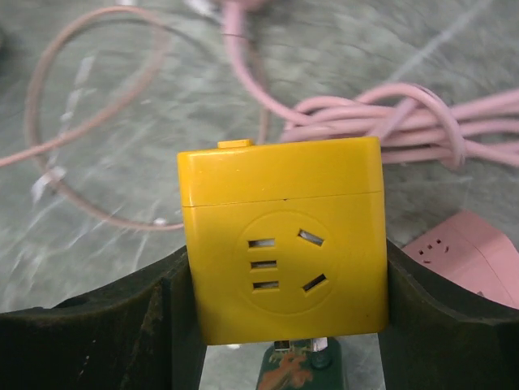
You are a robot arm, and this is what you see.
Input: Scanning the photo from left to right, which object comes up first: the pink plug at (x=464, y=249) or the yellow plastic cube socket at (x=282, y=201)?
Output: the yellow plastic cube socket
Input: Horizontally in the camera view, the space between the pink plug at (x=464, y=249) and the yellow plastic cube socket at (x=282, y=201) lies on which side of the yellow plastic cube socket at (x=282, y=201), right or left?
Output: right
